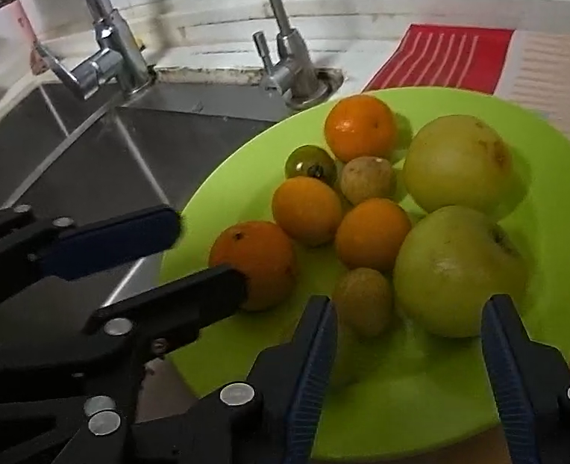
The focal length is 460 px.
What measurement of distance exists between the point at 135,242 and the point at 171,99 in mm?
350

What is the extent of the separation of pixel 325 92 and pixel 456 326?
265 millimetres

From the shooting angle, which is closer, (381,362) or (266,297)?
(381,362)

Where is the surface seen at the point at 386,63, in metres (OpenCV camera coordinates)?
(0.072, -0.124, 0.318)

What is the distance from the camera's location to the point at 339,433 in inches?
6.09

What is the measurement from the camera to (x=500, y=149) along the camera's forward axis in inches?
6.96

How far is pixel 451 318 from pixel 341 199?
0.098m

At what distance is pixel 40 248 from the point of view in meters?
0.154

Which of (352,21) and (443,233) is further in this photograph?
(352,21)

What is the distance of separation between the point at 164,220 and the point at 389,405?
0.358 feet

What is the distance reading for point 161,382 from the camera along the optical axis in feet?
0.672

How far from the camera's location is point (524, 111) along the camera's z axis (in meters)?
0.219

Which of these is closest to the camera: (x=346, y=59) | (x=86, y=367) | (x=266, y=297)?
(x=86, y=367)

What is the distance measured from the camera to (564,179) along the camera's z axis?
184 mm

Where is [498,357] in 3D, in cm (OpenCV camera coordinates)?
(4.5, 2.8, 9.0)

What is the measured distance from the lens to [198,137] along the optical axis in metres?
0.409

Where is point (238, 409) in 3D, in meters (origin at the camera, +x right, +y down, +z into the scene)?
(-0.010, 0.033, 0.081)

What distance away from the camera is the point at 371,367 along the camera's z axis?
0.576ft

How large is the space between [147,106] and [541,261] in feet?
1.485

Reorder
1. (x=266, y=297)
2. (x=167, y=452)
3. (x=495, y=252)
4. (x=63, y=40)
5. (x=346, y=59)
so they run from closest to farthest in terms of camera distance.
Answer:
(x=167, y=452)
(x=495, y=252)
(x=266, y=297)
(x=346, y=59)
(x=63, y=40)

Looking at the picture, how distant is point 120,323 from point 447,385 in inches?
4.39

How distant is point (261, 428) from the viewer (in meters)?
0.080

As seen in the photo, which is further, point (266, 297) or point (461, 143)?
point (266, 297)
